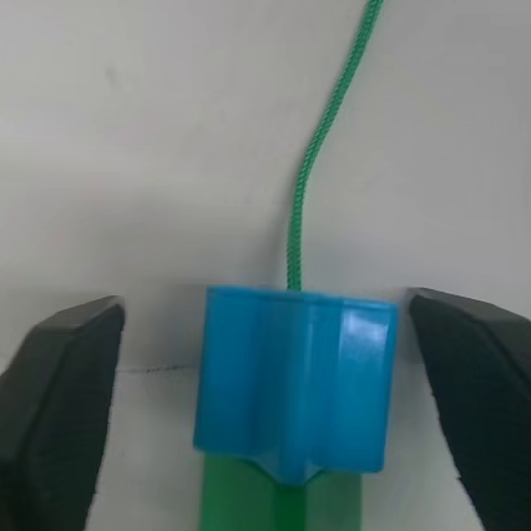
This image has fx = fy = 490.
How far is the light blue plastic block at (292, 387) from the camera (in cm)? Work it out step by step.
Actual size ≈ 3.2 cm
Edge pixels: (201, 379), (389, 397)
Size in pixels = sqrt((389 - 201)^2 + (397 - 379)^2) = 189 px
Distance from the camera = focal length * actual size / size in pixels = 490 * 3.2 / 189 = 8.3 cm
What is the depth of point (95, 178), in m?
0.11
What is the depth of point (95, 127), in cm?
11.5
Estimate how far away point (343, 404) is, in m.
0.08
